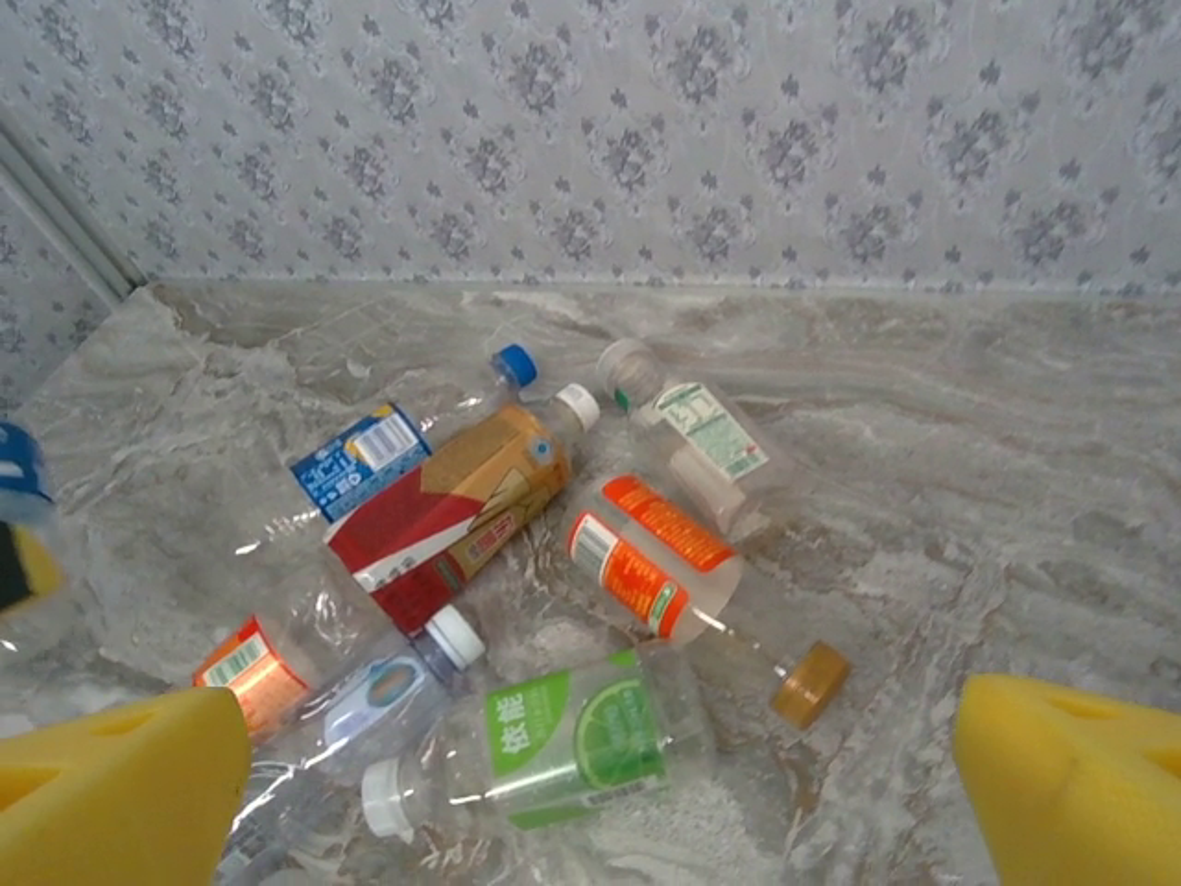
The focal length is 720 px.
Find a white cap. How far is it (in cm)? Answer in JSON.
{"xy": [449, 628], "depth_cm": 37.3}
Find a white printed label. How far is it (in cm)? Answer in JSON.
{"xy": [379, 683], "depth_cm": 39.7}
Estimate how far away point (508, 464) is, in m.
0.417
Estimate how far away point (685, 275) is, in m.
0.600
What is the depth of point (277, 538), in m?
0.492
